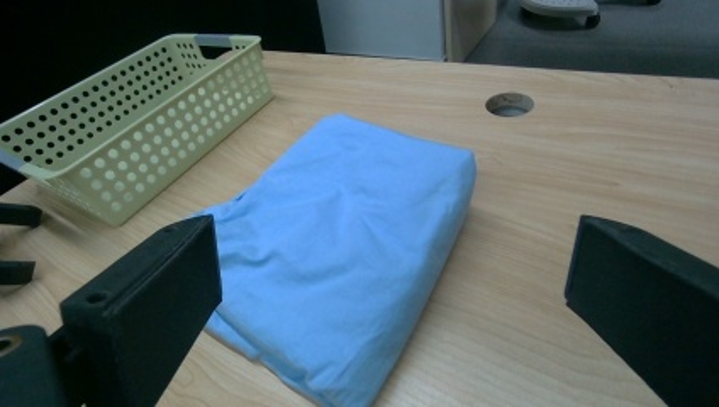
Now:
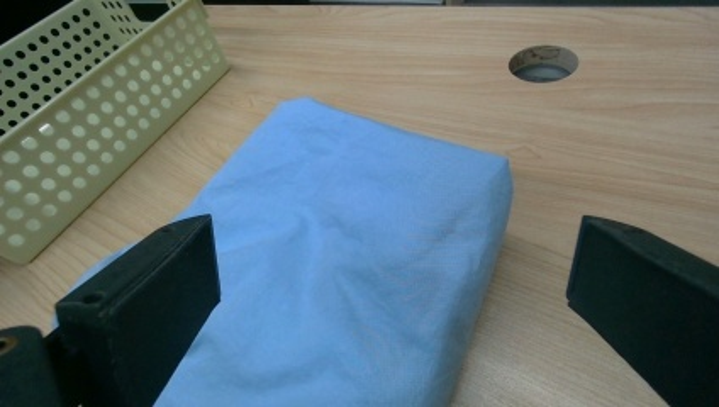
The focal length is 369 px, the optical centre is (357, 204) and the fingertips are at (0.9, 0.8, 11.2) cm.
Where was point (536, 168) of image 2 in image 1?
[498, 170]
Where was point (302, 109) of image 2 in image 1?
[338, 121]
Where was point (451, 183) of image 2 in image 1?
[437, 165]
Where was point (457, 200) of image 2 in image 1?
[440, 174]
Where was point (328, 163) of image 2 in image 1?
[356, 156]
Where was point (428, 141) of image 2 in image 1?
[423, 141]
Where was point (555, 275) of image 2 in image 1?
[505, 233]
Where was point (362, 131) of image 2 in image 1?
[380, 135]
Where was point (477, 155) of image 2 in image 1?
[454, 149]
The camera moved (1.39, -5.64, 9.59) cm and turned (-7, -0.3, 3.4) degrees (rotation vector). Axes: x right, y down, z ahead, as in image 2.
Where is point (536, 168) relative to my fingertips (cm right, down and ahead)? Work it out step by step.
Match in image 1: (498, 170)
Lens distortion: small
Without the rotation = (498, 170) rotated by (7, 0.3, -3.4) degrees = (499, 115)
Shift in y = 115 − 168 = -53 px
Pixels from centre = 115 − 204 = -89 px
Depth = (focal length × move down − pixels from centre × move ahead) / shift = (369 × (-5.64) − (-89) × 9.59) / (-53) = (-2081.16 − (-853.51)) / (-53) = -1227.65 / (-53) = 23.2 cm
Right of the camera = (x − centre x) × depth / focal length = (536 − 357) × 23.2 / 369 = 11.3 cm
Down from the camera = (y − centre y) × depth / focal length = (168 − 204) × 23.2 / 369 = -2.3 cm
Offset = (right, down, depth) − fingertips = (11.3, -2.3, 23.2) − (0.9, 0.8, 11.2) = (10.4, -3.1, 12.0) cm
Is that point where the fingertips would close? no
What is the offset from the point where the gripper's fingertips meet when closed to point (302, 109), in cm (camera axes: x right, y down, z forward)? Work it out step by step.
Match in image 1: (338, 121)
Lens distortion: small
Without the rotation = (338, 121) rotated by (7, 0.3, -3.4) degrees = (333, 73)
Shift in y = 73 − 109 = -36 px
Pixels from centre = 73 − 204 = -131 px
Depth = (focal length × move down − pixels from centre × move ahead) / shift = (369 × (-5.64) − (-131) × 9.59) / (-36) = (-2081.16 − (-1256.29)) / (-36) = -824.87 / (-36) = 22.9 cm
Right of the camera = (x − centre x) × depth / focal length = (302 − 357) × 22.9 / 369 = -3.4 cm
Down from the camera = (y − centre y) × depth / focal length = (109 − 204) × 22.9 / 369 = -5.9 cm
Offset = (right, down, depth) − fingertips = (-3.4, -5.9, 22.9) − (0.9, 0.8, 11.2) = (-4.3, -6.7, 11.7) cm
Is that point where the fingertips would close? no
